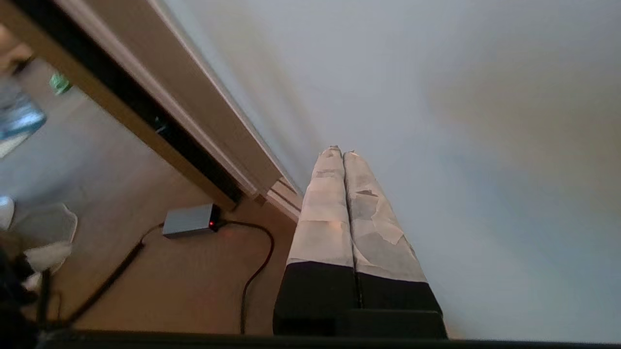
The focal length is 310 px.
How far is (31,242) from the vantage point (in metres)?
1.49

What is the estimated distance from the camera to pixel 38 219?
1588 mm

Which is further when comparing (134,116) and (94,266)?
(94,266)

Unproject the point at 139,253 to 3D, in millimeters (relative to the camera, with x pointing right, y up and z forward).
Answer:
(-690, -309, 1251)

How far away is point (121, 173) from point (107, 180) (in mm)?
82

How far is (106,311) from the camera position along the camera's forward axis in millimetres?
1156

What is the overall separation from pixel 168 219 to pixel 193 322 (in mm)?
409

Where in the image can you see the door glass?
(461, 121)

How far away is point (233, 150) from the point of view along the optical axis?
95.9cm

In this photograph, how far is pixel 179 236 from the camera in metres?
1.21

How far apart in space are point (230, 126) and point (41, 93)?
2487 millimetres

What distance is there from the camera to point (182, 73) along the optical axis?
765mm

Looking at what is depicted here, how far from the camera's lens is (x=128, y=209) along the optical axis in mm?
1408

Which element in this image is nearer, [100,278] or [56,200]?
[100,278]

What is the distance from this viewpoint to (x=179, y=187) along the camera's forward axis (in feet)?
4.50

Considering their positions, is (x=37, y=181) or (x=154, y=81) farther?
(x=37, y=181)

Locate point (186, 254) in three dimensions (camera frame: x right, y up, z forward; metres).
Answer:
(-0.471, -0.293, 1.174)

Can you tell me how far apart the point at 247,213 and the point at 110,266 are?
622 millimetres
